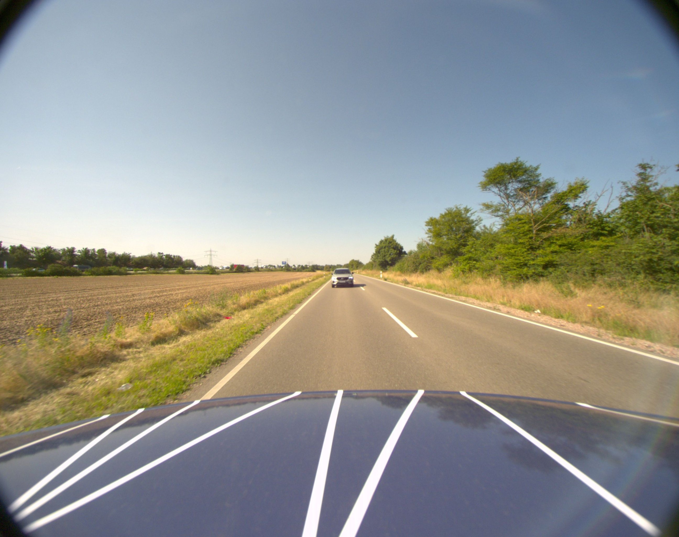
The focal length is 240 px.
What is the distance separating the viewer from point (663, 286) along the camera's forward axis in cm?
674

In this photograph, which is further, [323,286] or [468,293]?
[323,286]

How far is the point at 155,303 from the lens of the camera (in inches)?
555

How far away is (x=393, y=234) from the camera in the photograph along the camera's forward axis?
160 ft

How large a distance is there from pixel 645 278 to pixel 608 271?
0.90m

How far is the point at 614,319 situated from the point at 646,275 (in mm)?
3542

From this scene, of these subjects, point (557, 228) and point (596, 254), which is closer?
point (596, 254)

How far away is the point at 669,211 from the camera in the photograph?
7103 millimetres

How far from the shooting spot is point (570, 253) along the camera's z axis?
1046cm

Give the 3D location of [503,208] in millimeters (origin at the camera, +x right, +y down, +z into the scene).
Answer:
(8516, -3270, 12462)

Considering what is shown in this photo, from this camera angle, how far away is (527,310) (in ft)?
26.4

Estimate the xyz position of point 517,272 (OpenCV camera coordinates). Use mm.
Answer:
(8665, 66, 11696)

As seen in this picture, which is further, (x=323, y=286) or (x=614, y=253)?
(x=323, y=286)

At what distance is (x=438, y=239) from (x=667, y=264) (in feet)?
53.7

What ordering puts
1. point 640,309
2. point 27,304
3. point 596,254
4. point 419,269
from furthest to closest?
1. point 419,269
2. point 27,304
3. point 596,254
4. point 640,309

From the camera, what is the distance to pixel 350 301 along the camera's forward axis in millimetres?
11931

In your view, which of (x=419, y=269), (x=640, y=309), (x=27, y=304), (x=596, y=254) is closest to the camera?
(x=640, y=309)

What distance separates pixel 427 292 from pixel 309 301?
7864 mm

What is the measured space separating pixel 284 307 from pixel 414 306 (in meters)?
5.63

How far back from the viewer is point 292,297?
1436 centimetres

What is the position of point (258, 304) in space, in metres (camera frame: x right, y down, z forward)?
(-4.05, 1.65, 11.71)

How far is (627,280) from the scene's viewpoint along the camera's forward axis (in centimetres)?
753

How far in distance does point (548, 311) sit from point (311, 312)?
7.92 meters
